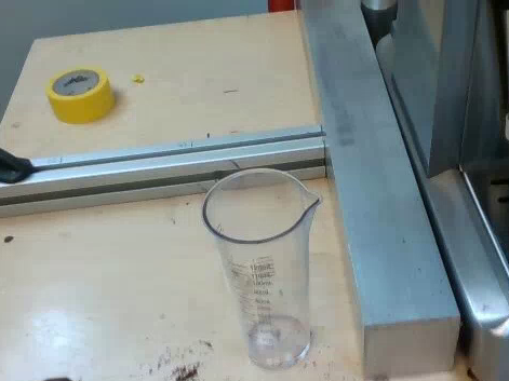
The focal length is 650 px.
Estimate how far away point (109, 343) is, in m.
0.423
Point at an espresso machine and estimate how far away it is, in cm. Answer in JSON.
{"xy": [492, 80], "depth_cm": 37.9}
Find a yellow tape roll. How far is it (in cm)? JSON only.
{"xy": [81, 96], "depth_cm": 58.9}
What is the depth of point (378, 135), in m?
0.465
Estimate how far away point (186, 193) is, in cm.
52.4
